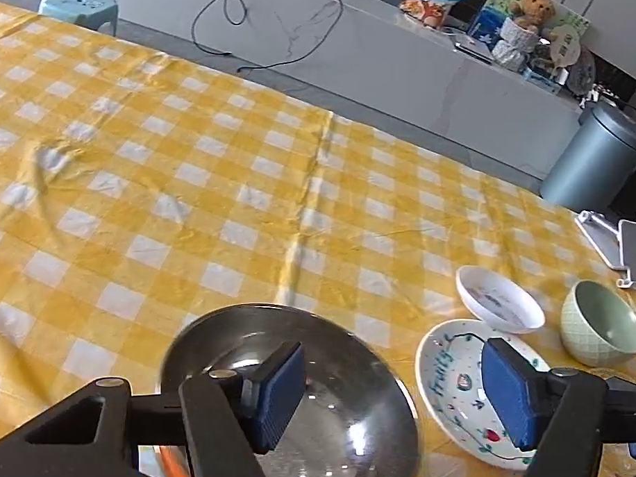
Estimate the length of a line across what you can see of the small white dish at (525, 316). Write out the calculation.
Physical span ≈ 9.5 cm
Opposite edges: (456, 274), (538, 328)
Span in the image = sqrt((538 - 456)^2 + (328 - 274)^2) = 98 px
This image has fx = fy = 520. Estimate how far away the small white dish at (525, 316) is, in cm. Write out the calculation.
Depth = focal length * physical span / span in the image = 520 * 9.5 / 98 = 50.4 cm
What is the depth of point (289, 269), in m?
0.42
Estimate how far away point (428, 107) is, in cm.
170.3
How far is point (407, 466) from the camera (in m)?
0.22
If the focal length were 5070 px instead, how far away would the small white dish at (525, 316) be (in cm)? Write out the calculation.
Depth = focal length * physical span / span in the image = 5070 * 9.5 / 98 = 491.5 cm
